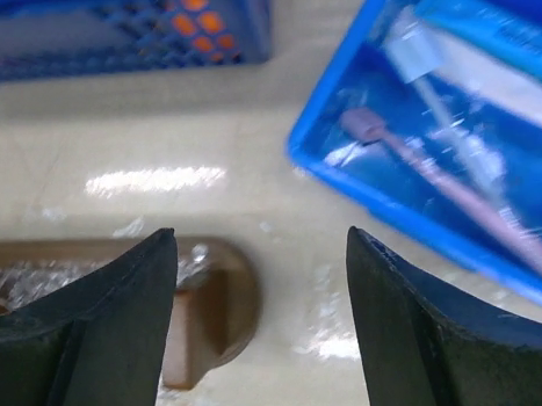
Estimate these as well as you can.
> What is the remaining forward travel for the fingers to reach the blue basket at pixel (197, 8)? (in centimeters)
13.0cm.
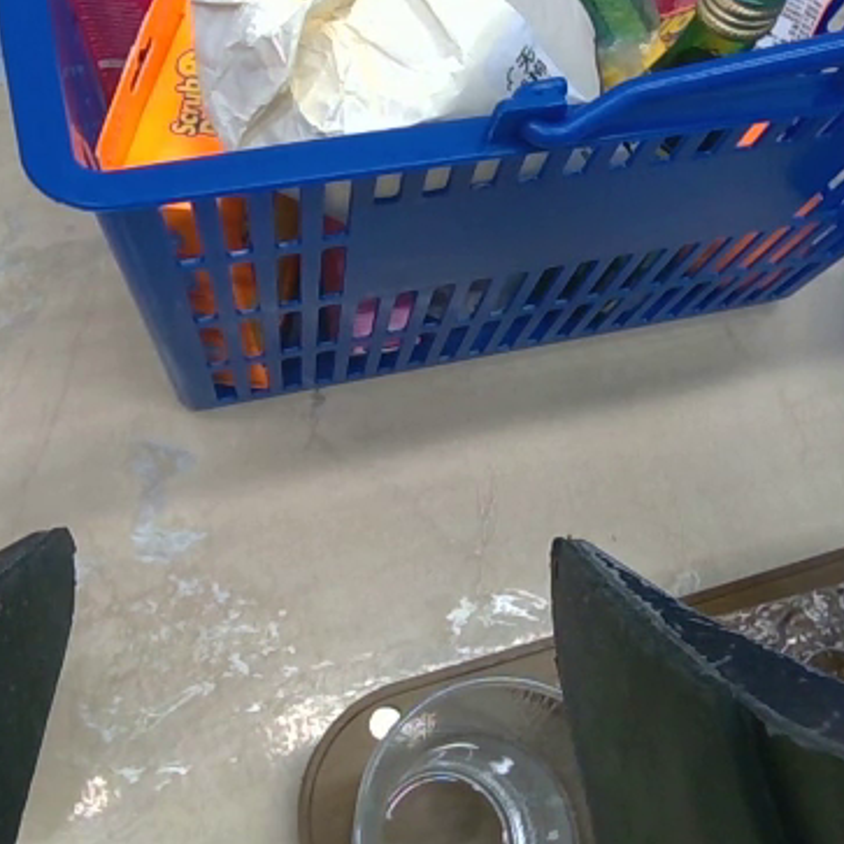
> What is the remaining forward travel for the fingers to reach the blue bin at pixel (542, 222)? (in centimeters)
18.6cm.
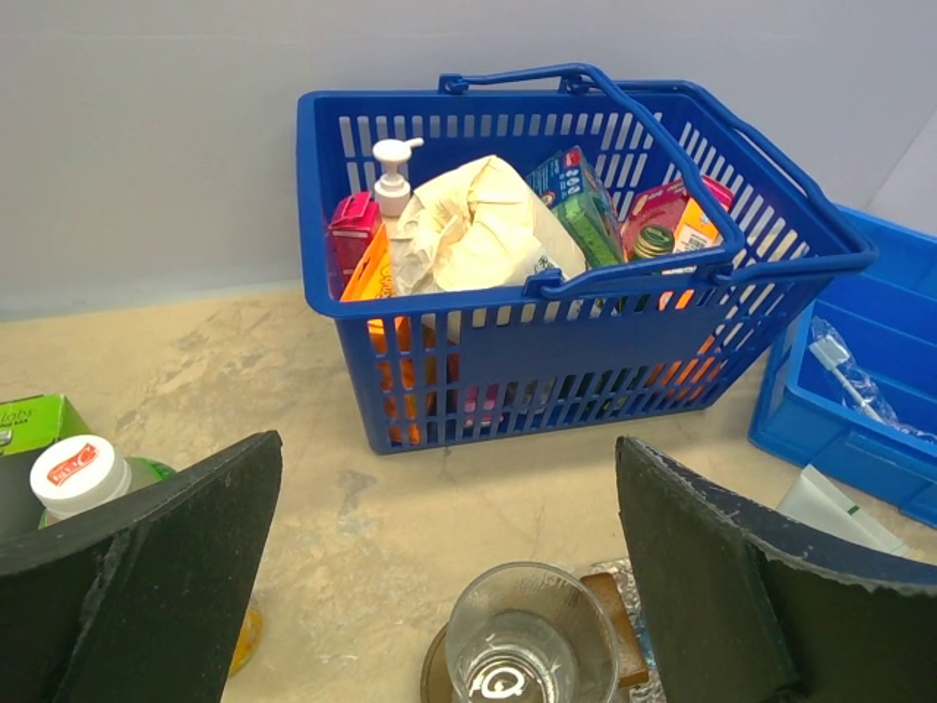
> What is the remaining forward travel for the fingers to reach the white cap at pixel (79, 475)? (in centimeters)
3.0cm.
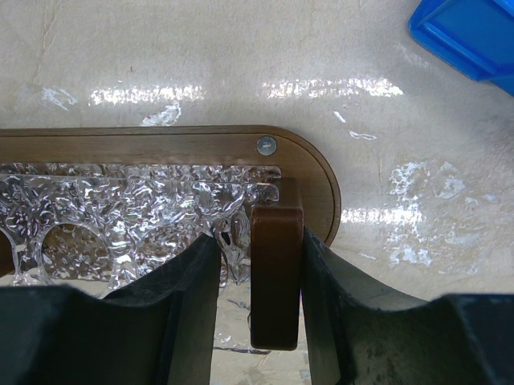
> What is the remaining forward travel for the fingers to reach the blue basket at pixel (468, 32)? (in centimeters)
7.6cm.
